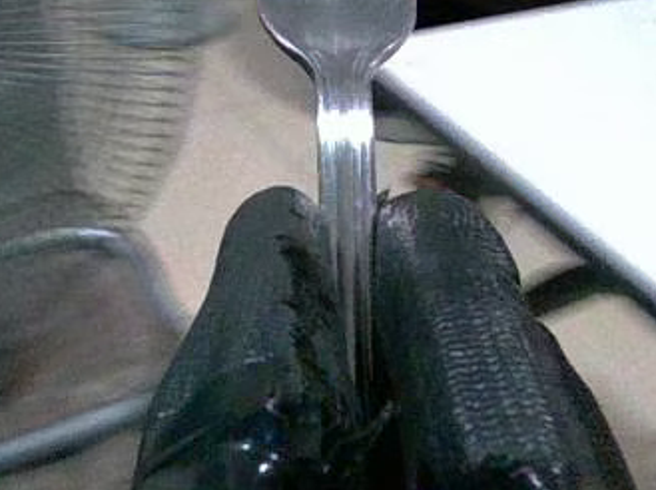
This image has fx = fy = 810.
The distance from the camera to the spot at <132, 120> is 0.46 m.
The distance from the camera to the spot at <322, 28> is 0.11 m.
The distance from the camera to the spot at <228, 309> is 0.07 m.
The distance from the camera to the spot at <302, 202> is 0.09 m.
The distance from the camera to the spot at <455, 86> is 0.42 m.
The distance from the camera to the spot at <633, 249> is 0.34 m.
